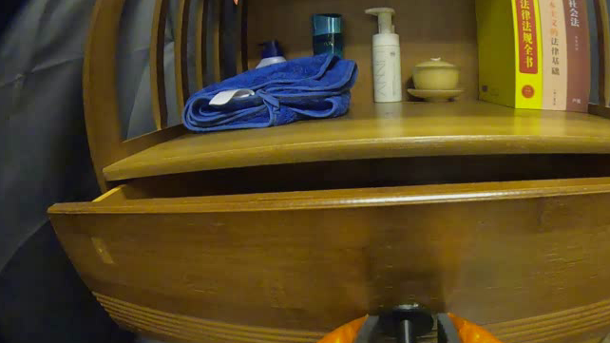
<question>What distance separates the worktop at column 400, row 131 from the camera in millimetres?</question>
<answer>about 202mm</answer>
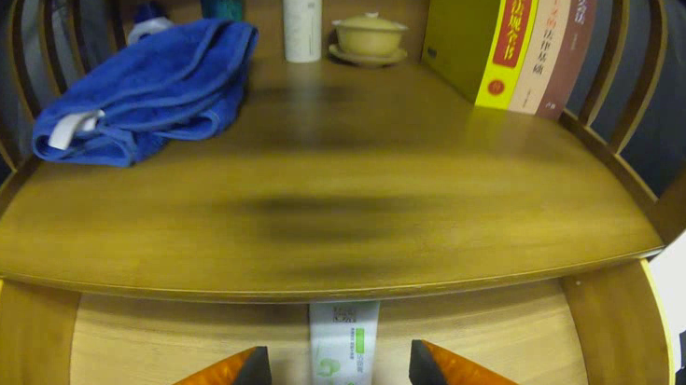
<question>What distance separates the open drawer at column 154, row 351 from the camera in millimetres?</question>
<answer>about 183mm</answer>
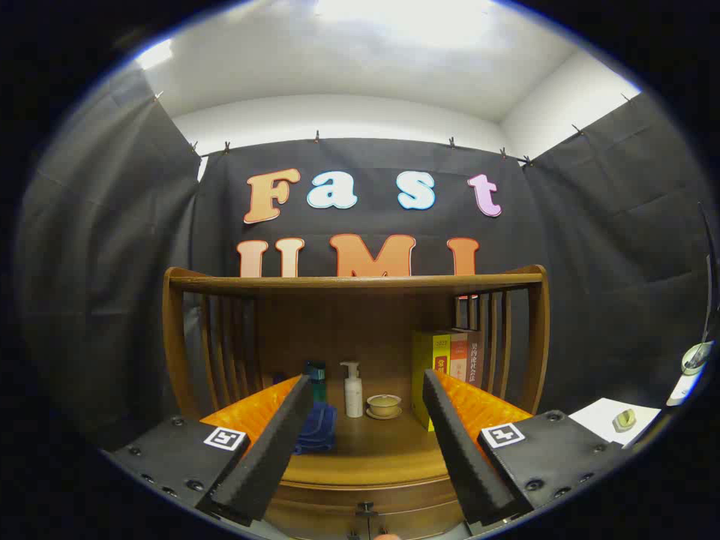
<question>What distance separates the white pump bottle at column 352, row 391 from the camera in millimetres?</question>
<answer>about 554mm</answer>
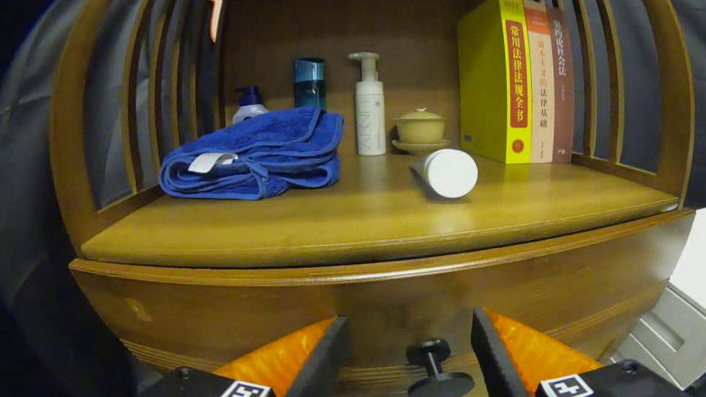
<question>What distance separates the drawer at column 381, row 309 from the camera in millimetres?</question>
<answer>about 135mm</answer>
